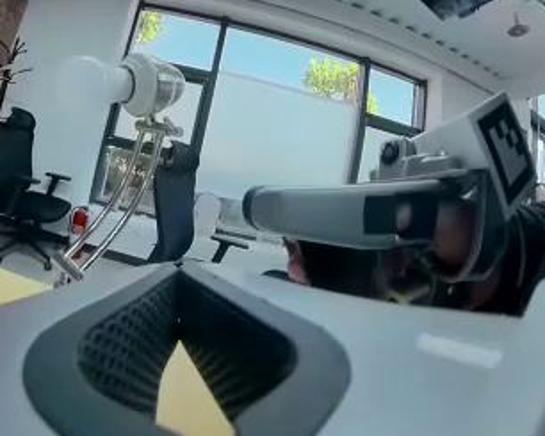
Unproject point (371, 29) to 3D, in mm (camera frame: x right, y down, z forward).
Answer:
(1158, -1813, 2397)

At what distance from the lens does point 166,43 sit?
211.0 cm

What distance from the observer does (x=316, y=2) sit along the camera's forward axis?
2143mm

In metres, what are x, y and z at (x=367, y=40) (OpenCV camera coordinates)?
(1.129, -1.751, 2.497)

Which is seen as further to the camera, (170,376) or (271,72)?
(271,72)

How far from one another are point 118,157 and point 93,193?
0.439 m

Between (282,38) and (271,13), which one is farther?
(282,38)

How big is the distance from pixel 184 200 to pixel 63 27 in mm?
2104

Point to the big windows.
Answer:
[275,129]

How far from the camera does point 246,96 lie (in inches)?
98.51

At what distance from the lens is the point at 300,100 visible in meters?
2.699

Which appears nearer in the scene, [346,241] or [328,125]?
[346,241]

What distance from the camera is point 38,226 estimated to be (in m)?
1.616

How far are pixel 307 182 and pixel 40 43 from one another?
3075 millimetres

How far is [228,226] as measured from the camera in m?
2.754

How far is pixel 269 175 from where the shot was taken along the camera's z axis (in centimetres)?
276.1

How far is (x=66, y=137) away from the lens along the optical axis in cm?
181.0

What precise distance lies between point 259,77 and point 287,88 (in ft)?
1.066
